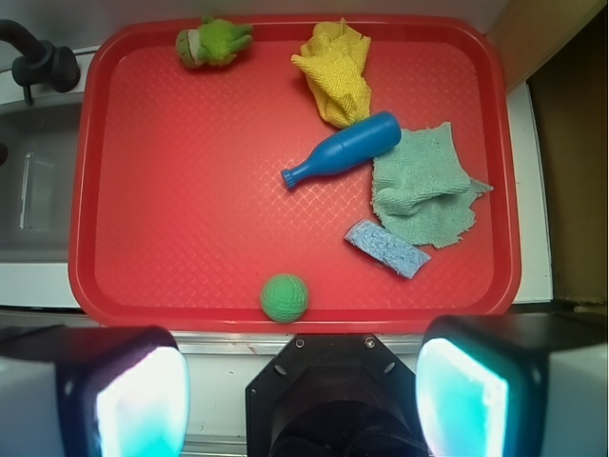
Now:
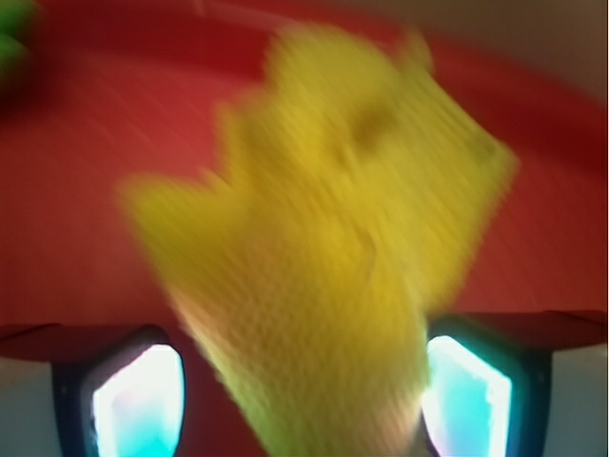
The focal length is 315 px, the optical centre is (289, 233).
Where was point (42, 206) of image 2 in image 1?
[241, 83]
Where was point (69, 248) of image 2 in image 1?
[252, 93]
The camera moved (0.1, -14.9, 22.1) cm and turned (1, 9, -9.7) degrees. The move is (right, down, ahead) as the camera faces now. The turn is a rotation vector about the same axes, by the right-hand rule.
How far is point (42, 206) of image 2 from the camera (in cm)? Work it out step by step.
Same point in image 1: (241, 83)
Lens distortion: too large to triangulate
Depth by eye ≈ 8.8 cm
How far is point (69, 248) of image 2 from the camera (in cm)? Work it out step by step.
Same point in image 1: (252, 93)
Lens distortion: too large to triangulate
Depth by eye ≈ 8.8 cm
